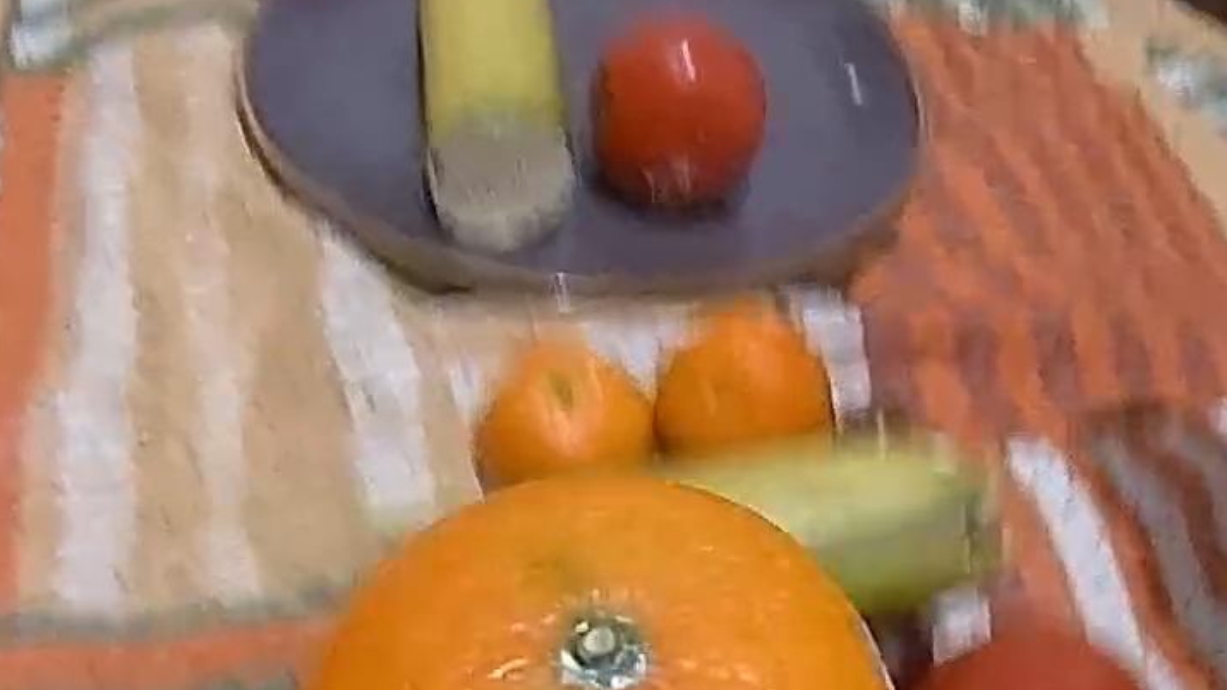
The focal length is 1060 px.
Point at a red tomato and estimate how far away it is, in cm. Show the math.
Position in the image: (676, 107)
Edge pixels: (589, 115), (766, 115)
Size in pixels = 766 − 589 = 177 px
Actual size ≈ 4.4 cm
Distance = focal length × actual size ÷ size in pixels = 1060 × 4.4 ÷ 177 = 26.4 cm
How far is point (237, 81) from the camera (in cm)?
26.2
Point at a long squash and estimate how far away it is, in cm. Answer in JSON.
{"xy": [857, 510], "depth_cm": 17.8}
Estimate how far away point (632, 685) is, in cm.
9.2
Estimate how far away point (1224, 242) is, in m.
0.308
